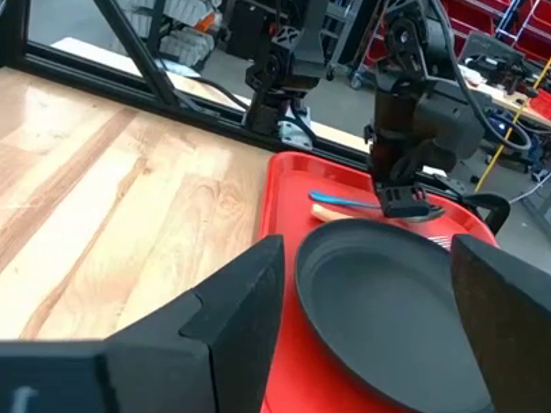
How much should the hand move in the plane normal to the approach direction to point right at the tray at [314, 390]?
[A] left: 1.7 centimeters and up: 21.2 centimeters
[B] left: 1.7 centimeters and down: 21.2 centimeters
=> [B] left: 1.7 centimeters and down: 21.2 centimeters
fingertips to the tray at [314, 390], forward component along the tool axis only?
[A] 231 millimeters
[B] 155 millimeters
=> [B] 155 millimeters
